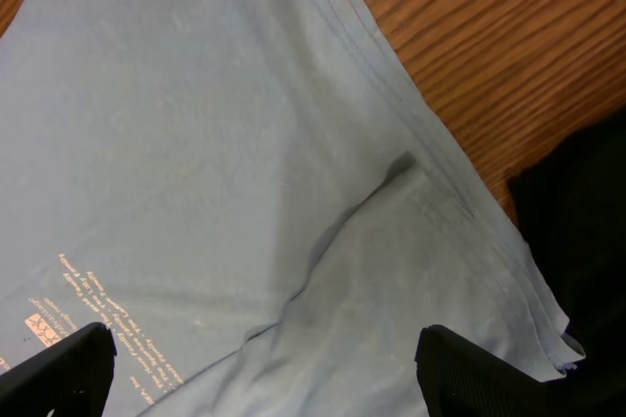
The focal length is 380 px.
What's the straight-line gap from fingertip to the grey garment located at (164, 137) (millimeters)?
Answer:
Measured at the fingertips, my distance to the grey garment located at (164, 137) is 175 mm.
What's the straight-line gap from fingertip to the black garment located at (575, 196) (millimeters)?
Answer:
Measured at the fingertips, my distance to the black garment located at (575, 196) is 178 mm.
